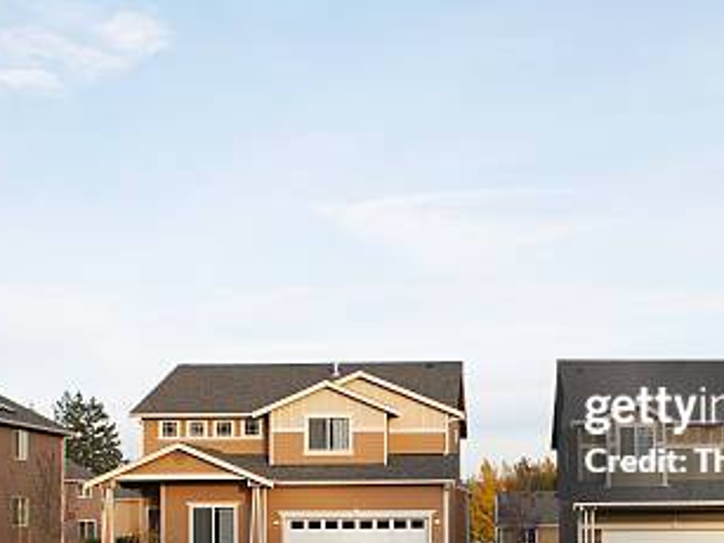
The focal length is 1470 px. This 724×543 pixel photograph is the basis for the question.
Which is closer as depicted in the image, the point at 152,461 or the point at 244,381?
the point at 152,461

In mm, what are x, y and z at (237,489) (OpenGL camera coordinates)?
(-3918, -6852, -46280)

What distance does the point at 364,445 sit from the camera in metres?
47.7

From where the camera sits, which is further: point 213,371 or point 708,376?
point 213,371

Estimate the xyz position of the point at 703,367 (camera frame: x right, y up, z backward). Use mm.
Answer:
(10727, -2996, -45730)

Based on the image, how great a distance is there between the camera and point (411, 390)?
52.7 m

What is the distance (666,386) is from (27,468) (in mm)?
25269

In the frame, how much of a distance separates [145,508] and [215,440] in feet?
16.2

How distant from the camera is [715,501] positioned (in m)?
41.5

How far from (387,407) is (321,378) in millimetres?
6280

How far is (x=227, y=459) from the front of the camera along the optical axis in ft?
156

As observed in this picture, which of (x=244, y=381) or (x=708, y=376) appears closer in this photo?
(x=708, y=376)

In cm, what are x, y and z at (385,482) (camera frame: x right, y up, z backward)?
(74, -658, -4574)

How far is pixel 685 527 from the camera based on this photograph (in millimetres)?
42792

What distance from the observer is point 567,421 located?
47.7 m

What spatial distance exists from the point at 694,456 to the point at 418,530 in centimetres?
894

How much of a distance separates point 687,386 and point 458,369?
13037 millimetres

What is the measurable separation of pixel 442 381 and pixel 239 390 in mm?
7676

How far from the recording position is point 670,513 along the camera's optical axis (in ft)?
140

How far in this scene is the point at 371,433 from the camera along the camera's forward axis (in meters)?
47.8

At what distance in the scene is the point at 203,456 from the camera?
147 ft
